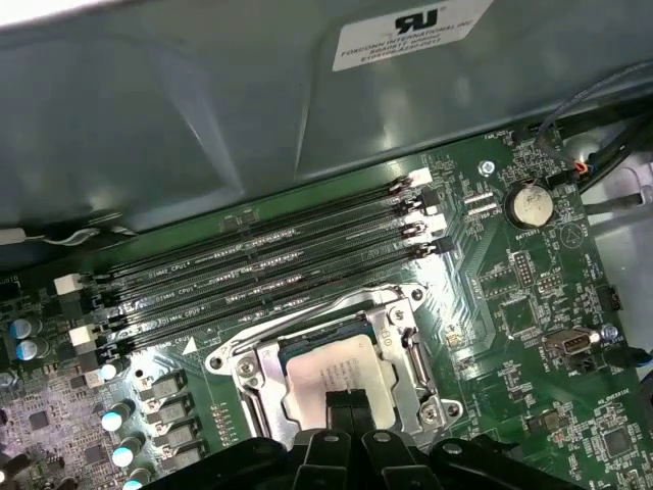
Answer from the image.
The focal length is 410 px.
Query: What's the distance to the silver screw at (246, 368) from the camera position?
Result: Roughly 6.8in.
